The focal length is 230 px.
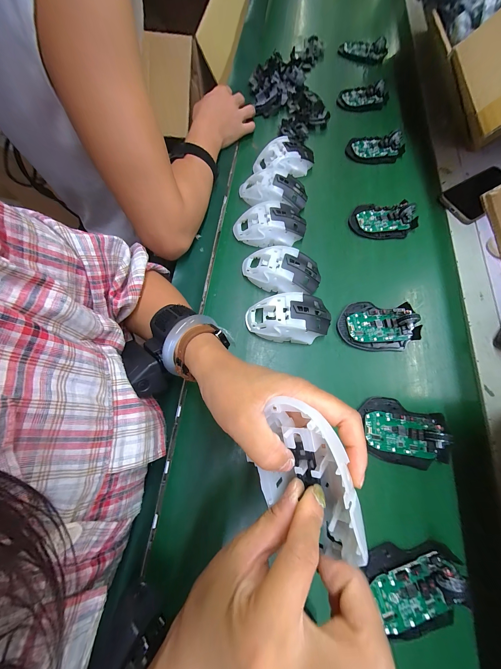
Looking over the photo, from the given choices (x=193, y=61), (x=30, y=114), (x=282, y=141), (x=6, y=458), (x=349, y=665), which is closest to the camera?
(x=349, y=665)

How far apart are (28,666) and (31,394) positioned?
156 mm

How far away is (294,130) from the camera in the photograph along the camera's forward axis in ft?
1.483

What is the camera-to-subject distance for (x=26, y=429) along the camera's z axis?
13.6 centimetres

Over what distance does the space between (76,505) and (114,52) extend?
500mm

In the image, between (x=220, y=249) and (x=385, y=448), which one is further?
(x=220, y=249)

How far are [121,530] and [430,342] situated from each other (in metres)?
0.423

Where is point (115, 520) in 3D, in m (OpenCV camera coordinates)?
(-0.106, 0.146, 0.178)

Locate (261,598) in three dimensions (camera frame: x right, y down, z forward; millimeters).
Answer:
(5, 128, 111)

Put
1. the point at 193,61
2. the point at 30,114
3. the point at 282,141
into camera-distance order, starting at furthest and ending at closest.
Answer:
the point at 193,61 → the point at 282,141 → the point at 30,114

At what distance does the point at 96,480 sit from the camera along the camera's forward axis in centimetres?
16.4

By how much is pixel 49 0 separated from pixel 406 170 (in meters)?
0.574

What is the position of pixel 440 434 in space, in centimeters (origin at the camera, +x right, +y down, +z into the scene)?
(21.9, 11.6, 26.3)

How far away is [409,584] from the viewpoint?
234mm

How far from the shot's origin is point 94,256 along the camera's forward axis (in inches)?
8.30

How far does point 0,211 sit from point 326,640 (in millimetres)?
293

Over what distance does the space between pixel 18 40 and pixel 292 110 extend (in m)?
0.447

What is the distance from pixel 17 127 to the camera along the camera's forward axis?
0.298m

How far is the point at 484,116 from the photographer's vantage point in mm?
315

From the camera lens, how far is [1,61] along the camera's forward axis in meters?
0.229

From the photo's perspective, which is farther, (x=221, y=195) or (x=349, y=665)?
(x=221, y=195)

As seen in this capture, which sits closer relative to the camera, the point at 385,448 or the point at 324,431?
the point at 324,431

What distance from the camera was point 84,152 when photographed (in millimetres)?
286
